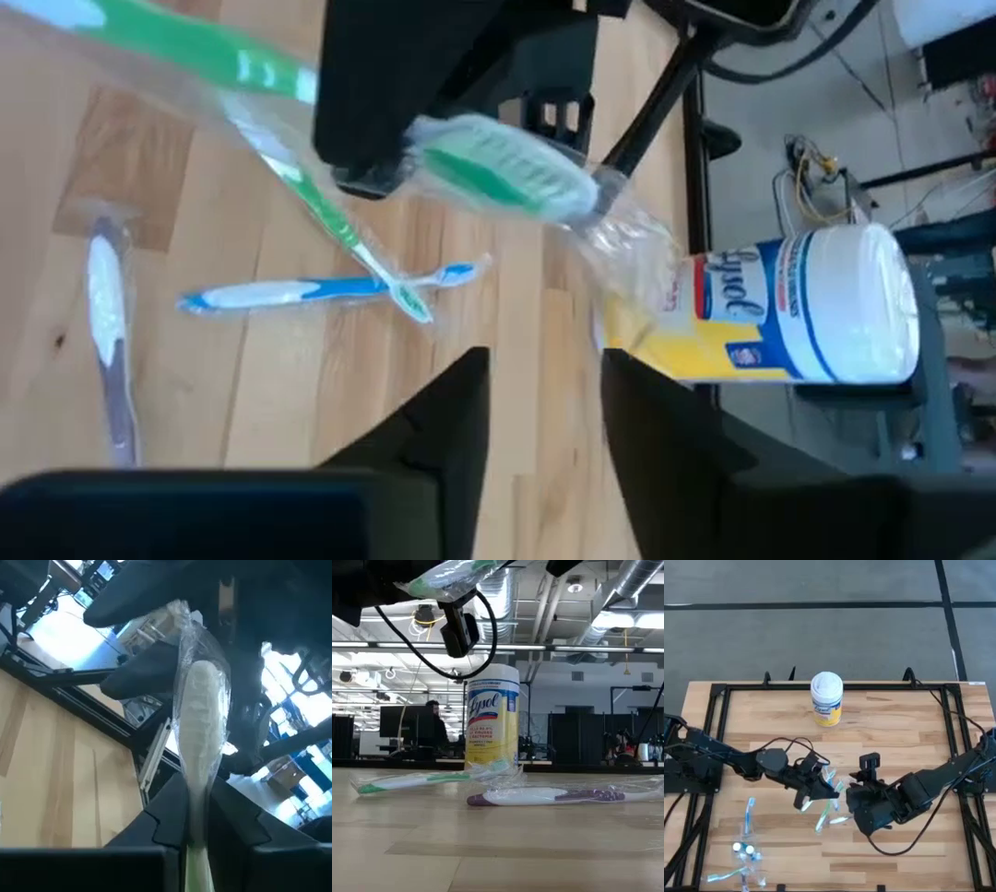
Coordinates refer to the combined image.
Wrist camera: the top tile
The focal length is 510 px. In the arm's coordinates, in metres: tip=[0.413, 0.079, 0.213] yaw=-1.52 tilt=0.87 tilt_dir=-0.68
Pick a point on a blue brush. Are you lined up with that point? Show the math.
Blue brush: pixel (311, 292)
Spot straight below the gripper: (269, 391)
Offset right in the image ≈ 0.016 m
Offset up in the image ≈ 0.058 m
Image right, in the arm's axes = (cos(yaw), sin(yaw)) = (cos(-1.52), sin(-1.52)) = (0.051, -0.999)
Image up, in the arm's axes = (-sin(yaw), cos(yaw)) = (0.999, 0.051)
Move = offset right * image right + offset up * image up = 0.016 * (0.051, -0.999) + 0.058 * (0.999, 0.051) = (0.059, -0.013) m
Target = tip + move = (0.413, 0.079) + (0.059, -0.013) = (0.472, 0.066) m
Distance to move = sqrt(0.059^2 + (-0.013)^2) = 0.060 m
Lined up (within 0.02 m)? 0.060 >= 0.02, so no
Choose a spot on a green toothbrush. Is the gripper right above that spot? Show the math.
Green toothbrush: pixel (498, 168)
Spot straight below the gripper: (269, 391)
Offset right in the image ≈ -0.030 m, after correcting for the viewing angle (in raw pixels, the point is right of the landing spot)
Offset up in the image ≈ 0.030 m
Image right, in the arm's axes = (cos(yaw), sin(yaw)) = (cos(-1.52), sin(-1.52)) = (0.051, -0.999)
Image up, in the arm's axes = (-sin(yaw), cos(yaw)) = (0.999, 0.051)
Move = offset right * image right + offset up * image up = -0.030 * (0.051, -0.999) + 0.030 * (0.999, 0.051) = (0.028, 0.032) m
Target = tip + move = (0.413, 0.079) + (0.028, 0.032) = (0.441, 0.111) m
Distance to move = sqrt(0.028^2 + 0.032^2) = 0.043 m
Lined up (within 0.02 m)? 0.043 >= 0.02, so no
